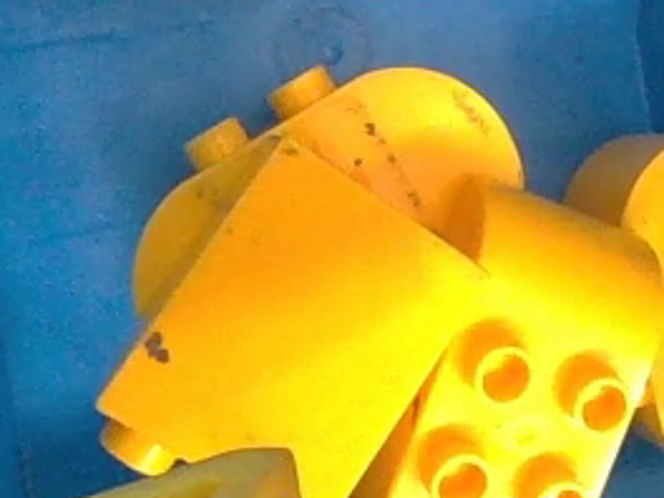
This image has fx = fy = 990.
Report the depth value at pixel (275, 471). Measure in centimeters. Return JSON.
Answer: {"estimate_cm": 9.0}
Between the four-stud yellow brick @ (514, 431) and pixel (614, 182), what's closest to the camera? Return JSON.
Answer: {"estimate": "four-stud yellow brick @ (514, 431)"}
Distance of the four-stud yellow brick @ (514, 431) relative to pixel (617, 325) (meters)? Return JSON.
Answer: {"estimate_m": 0.021}
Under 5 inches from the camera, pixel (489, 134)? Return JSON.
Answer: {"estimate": false}
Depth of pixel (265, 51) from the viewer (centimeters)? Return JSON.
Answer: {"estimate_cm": 18.1}
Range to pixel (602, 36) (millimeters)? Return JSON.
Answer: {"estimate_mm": 188}
